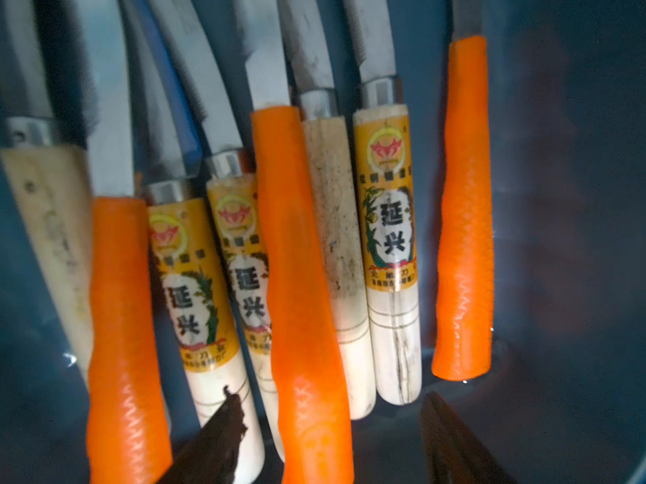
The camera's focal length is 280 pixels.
(1) to reach the orange handle near (304,298) the gripper should move how much each direction in its frame
I need it in millimetres. Tell me briefly.
Solution: Shift 9 mm to the left, 31 mm up and 14 mm forward.
